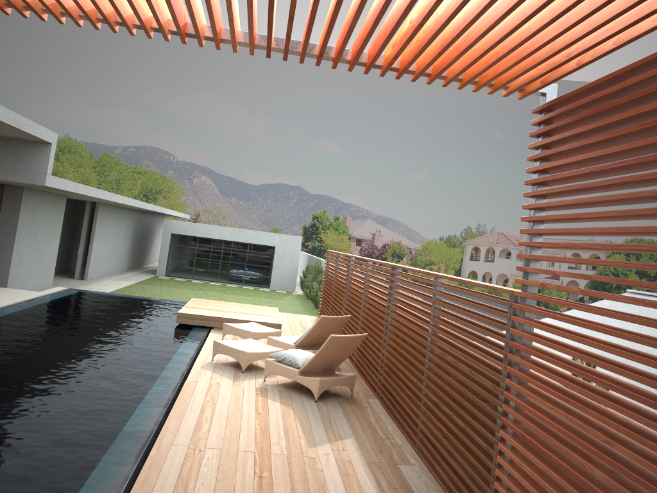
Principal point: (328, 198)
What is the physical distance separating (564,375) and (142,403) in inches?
173

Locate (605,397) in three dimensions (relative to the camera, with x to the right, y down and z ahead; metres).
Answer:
(1.39, 0.99, 2.85)

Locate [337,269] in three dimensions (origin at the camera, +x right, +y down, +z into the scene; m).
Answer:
(0.19, 1.54, 12.40)

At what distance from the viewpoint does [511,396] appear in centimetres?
374

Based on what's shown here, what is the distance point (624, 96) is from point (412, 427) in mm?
3947

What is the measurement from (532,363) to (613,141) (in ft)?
4.79

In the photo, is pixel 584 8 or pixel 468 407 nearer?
pixel 584 8

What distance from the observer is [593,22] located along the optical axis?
273 cm

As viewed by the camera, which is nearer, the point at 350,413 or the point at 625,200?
the point at 625,200

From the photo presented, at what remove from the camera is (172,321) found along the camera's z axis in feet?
36.7

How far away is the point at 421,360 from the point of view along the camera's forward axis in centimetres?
571

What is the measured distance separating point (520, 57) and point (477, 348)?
2.34 m

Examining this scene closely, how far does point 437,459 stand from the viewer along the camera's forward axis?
16.6 ft

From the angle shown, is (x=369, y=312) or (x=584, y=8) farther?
(x=369, y=312)

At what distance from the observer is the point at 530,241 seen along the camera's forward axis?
3781 millimetres

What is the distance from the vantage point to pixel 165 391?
21.2 feet

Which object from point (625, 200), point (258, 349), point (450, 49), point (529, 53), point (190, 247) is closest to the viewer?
point (625, 200)

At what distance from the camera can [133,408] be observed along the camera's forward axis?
18.8 ft

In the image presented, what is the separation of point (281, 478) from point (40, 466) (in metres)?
1.81

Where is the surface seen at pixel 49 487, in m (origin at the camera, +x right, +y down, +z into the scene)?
(-1.92, 1.98, 3.90)

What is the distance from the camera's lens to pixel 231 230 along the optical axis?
28.1 m

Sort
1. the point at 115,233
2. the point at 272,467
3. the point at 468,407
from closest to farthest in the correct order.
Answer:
1. the point at 468,407
2. the point at 272,467
3. the point at 115,233

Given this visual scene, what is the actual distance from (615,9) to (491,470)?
10.3ft
